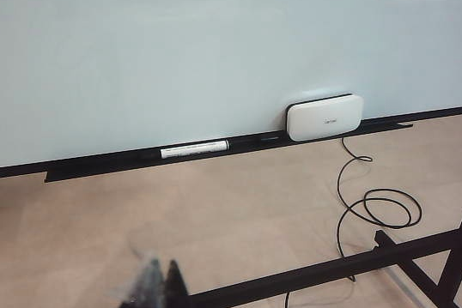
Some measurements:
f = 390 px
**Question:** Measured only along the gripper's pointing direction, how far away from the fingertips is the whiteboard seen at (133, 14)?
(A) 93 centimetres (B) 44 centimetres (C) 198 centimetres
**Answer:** (B)

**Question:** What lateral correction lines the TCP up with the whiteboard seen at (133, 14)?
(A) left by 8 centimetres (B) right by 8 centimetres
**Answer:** (A)

